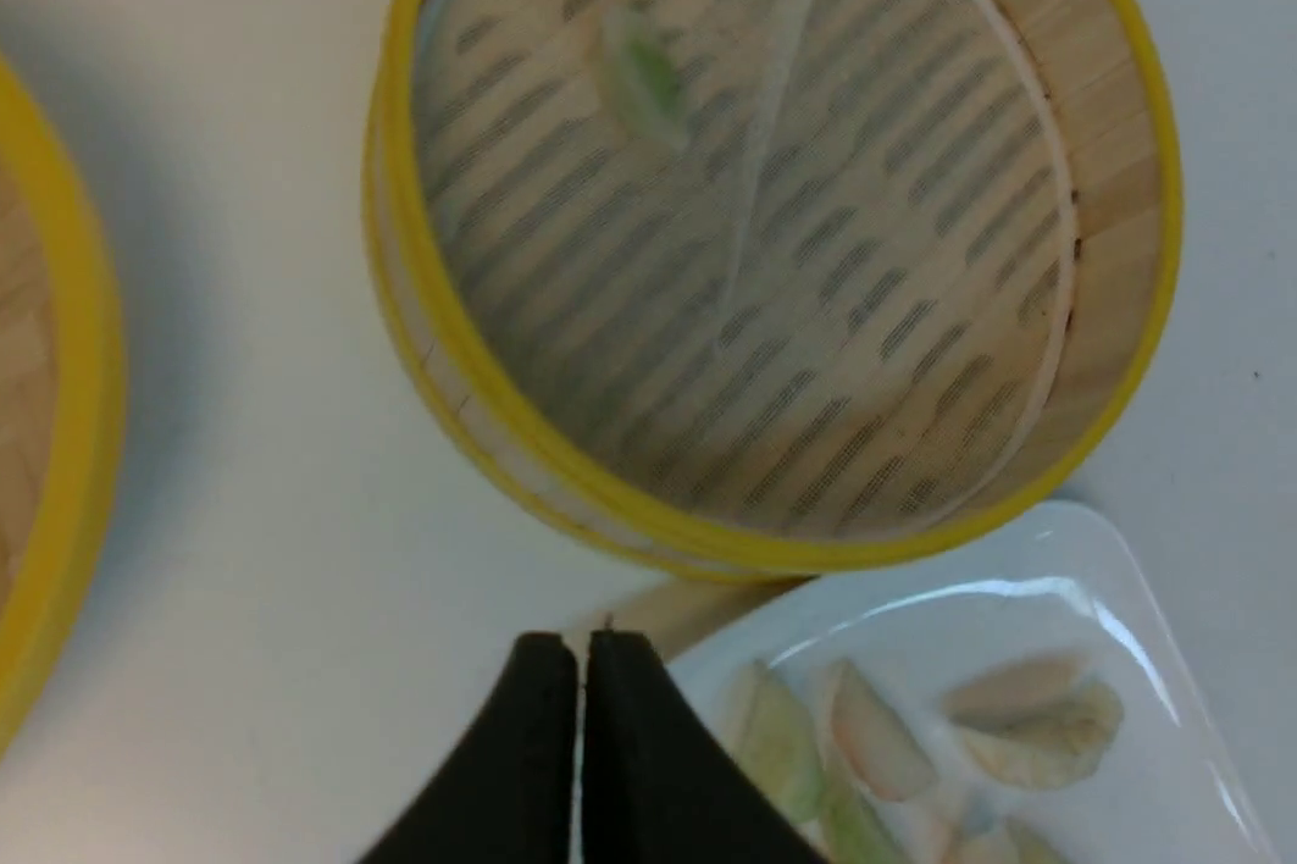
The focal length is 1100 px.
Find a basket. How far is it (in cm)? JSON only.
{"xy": [505, 413], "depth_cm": 30.0}
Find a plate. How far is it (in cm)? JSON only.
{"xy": [996, 596], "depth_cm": 38.5}
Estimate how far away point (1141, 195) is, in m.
0.369
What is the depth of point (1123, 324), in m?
0.361
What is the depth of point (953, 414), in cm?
36.8
